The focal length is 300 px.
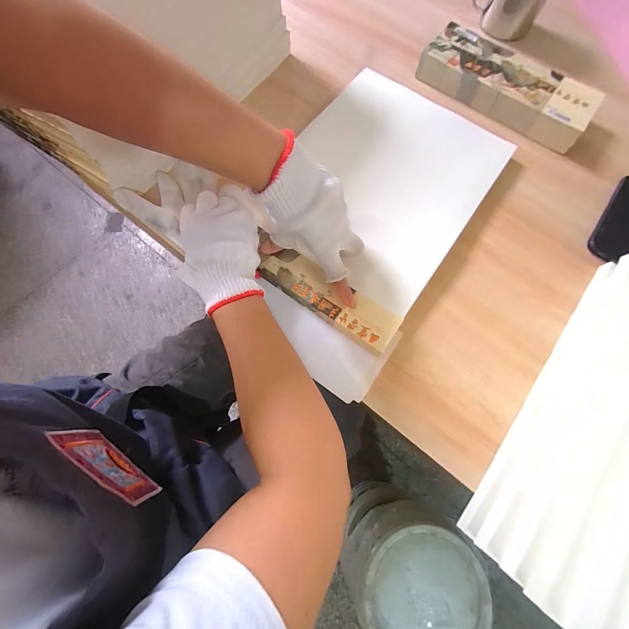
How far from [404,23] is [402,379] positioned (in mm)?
618

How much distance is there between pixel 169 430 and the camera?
1.302 ft

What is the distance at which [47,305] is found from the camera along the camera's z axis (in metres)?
1.203

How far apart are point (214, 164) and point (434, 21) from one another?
56.9 cm

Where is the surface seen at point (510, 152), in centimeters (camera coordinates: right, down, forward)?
(28.1, -23.2, 42.6)

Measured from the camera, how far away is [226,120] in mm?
224

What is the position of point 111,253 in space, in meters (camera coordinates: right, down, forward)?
(-0.870, -0.262, 1.278)

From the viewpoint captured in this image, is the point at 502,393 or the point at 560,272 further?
the point at 560,272

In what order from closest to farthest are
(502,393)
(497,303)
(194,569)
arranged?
(194,569), (502,393), (497,303)

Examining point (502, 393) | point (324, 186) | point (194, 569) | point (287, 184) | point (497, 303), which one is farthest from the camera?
point (497, 303)

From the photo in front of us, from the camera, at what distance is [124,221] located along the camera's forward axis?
131.1cm

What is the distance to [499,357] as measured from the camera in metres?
0.355

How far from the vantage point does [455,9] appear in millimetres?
551

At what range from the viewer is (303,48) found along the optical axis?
51.1cm

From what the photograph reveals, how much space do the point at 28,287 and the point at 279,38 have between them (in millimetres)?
1388

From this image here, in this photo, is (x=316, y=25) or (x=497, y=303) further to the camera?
(x=316, y=25)

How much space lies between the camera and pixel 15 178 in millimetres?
1483

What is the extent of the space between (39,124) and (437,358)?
1.610 feet

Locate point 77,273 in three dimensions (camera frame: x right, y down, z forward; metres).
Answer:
(-0.985, -0.169, 1.240)

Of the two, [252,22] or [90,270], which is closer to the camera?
[252,22]

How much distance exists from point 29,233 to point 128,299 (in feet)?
1.780

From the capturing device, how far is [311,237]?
0.309m

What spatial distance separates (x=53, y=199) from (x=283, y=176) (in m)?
1.670
